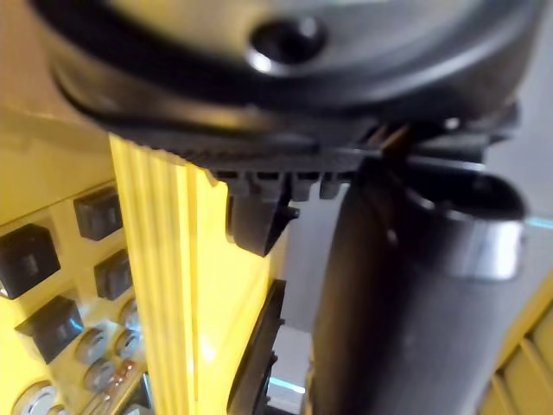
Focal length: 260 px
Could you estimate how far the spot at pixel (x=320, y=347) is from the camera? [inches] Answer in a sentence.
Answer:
Looking through the camera, the spot at pixel (x=320, y=347) is about 2.9 inches away.
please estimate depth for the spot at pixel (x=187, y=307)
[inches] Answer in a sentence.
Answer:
In camera coordinates, the spot at pixel (x=187, y=307) has a depth of 8.1 inches.
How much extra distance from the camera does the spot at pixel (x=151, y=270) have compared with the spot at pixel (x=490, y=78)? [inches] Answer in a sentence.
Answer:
The depth of the spot at pixel (x=151, y=270) exceeds that of the spot at pixel (x=490, y=78) by 5.3 inches.
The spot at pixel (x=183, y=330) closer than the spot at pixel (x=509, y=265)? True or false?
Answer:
false
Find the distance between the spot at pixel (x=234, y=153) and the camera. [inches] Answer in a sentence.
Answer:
From where the picture was taken, the spot at pixel (x=234, y=153) is about 2.4 inches away.
